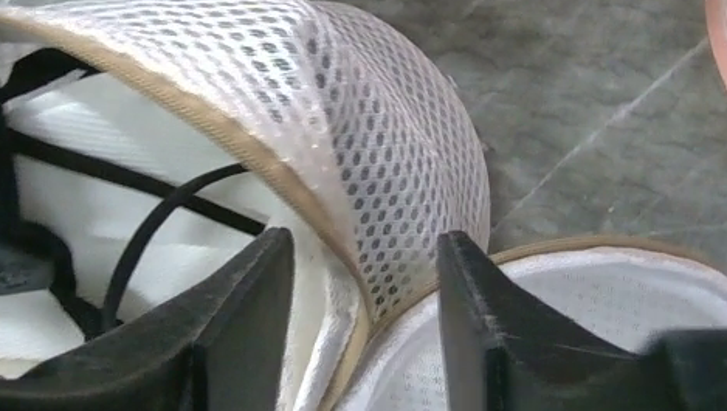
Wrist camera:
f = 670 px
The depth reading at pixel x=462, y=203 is 0.22 m.
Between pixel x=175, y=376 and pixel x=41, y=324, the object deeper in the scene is pixel x=41, y=324.
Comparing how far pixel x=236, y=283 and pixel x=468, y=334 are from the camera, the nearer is pixel x=468, y=334.
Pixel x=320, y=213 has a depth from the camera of 0.15 m.
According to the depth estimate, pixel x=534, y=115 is 0.26 m from the camera.
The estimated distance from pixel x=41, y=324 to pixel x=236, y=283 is 0.12 m.
